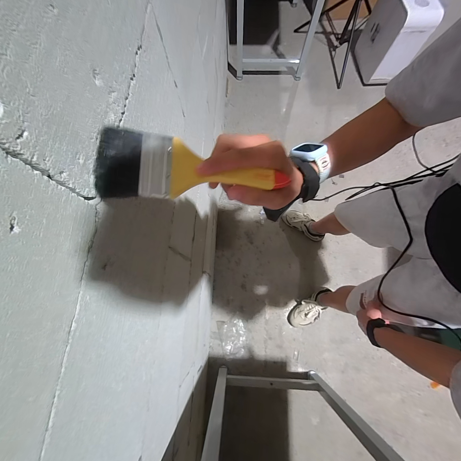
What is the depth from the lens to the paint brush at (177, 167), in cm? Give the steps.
Edges: (95, 180), (287, 177)
Real size across the line of sight ≈ 18.5 cm
Apparent size = √((287 - 95)² + (180 - 177)²) = 192 px
Focal length ≈ 210 px
Depth = focal length × real size / apparent size = 210 × 18.5 / 192 = 20.2 cm
